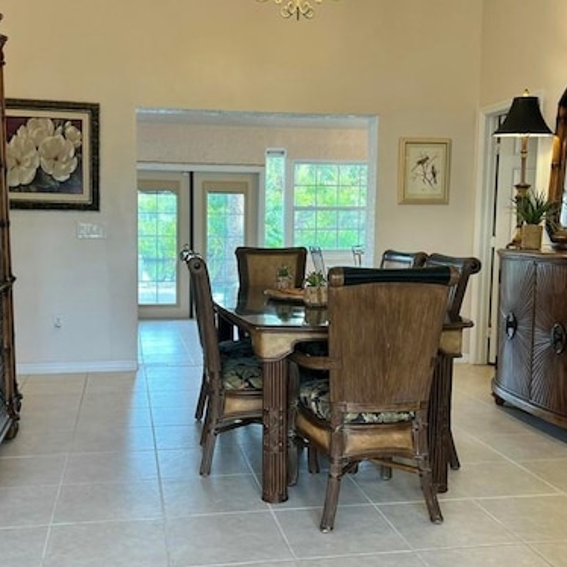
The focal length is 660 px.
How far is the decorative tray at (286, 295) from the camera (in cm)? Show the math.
Edges: (265, 295), (304, 295)
Real size ≈ 21.1 cm
Apparent size = 304 − 265 = 39 px
Depth = focal length × real size ÷ apparent size = 660 × 21.1 ÷ 39 = 357.1 cm
